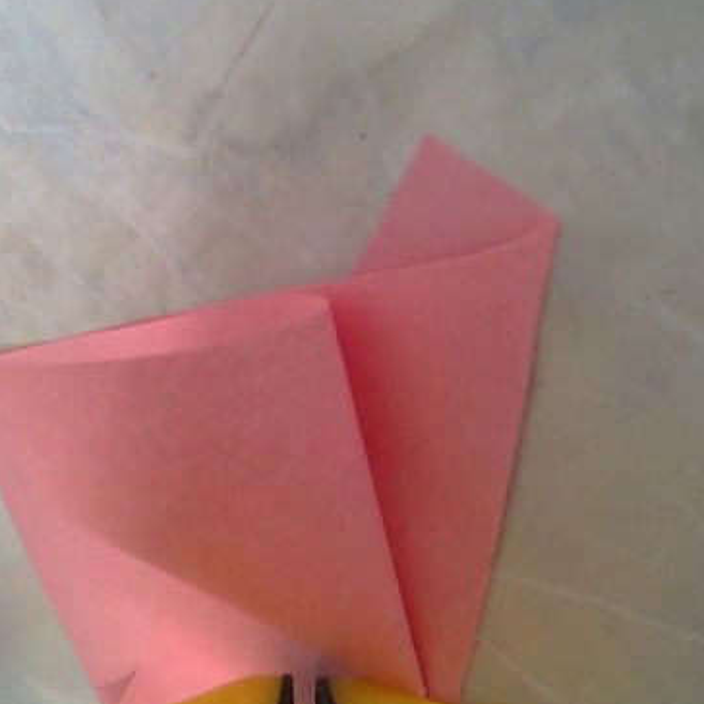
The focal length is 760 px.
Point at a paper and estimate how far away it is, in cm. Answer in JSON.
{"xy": [252, 486], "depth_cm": 8.2}
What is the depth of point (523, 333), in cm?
6.0
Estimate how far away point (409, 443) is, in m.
0.069
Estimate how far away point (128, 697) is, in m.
0.115
